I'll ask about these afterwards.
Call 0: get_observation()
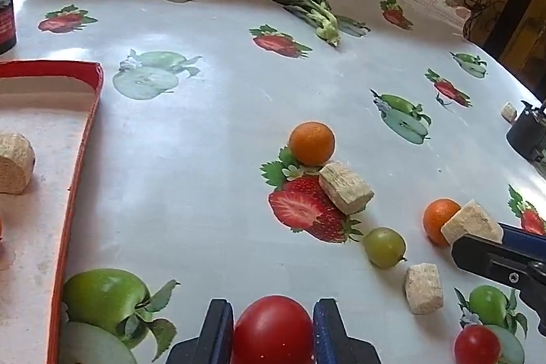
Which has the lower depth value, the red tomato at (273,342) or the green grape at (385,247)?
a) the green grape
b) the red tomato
b)
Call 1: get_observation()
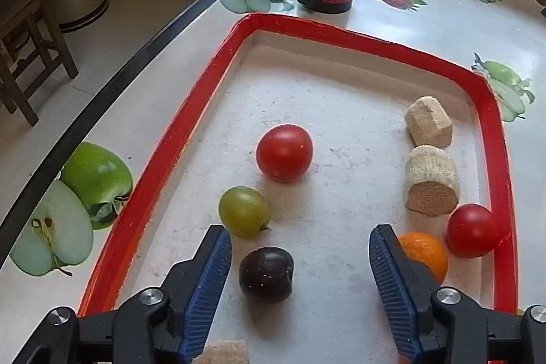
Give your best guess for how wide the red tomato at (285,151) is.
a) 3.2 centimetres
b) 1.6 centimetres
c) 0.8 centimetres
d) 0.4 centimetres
a)
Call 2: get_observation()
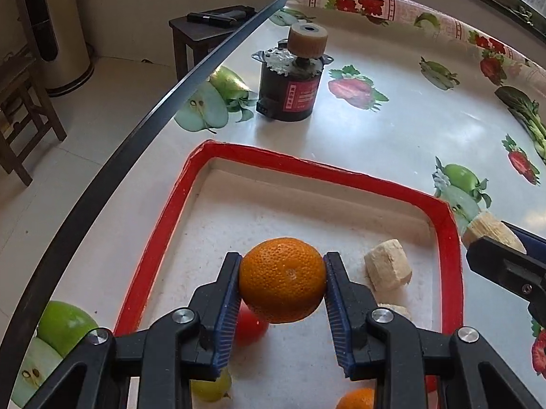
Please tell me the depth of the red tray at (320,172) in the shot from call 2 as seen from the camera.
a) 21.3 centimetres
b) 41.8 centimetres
a)
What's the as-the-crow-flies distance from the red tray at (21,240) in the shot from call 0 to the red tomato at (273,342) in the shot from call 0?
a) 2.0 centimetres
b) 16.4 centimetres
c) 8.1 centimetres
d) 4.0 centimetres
b)
